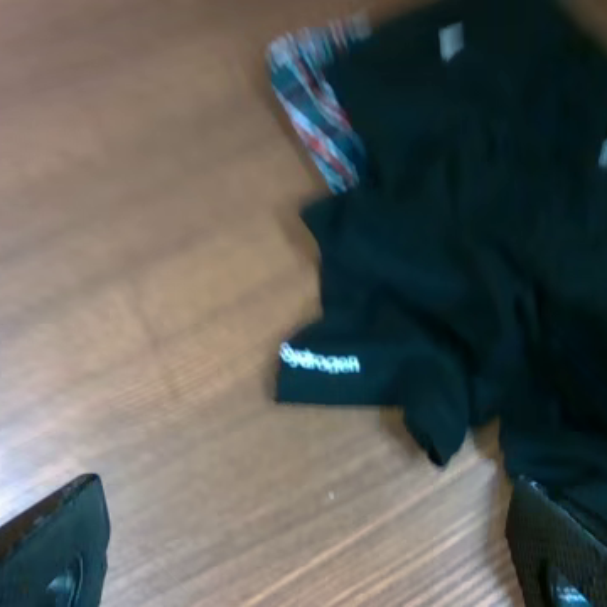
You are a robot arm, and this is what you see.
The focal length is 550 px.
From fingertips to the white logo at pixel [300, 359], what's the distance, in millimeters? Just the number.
255
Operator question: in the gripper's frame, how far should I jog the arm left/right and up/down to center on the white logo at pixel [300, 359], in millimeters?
left 14 and down 108
